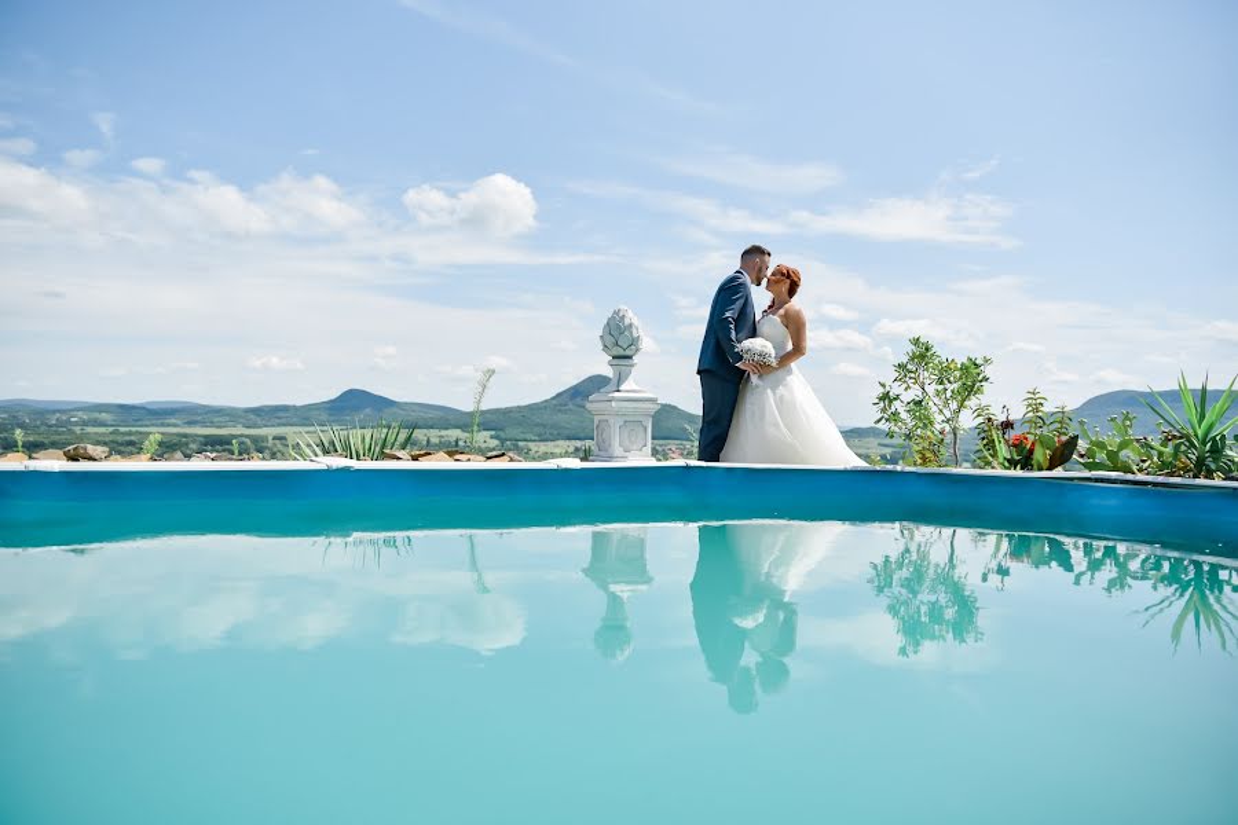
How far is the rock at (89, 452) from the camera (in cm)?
699.6
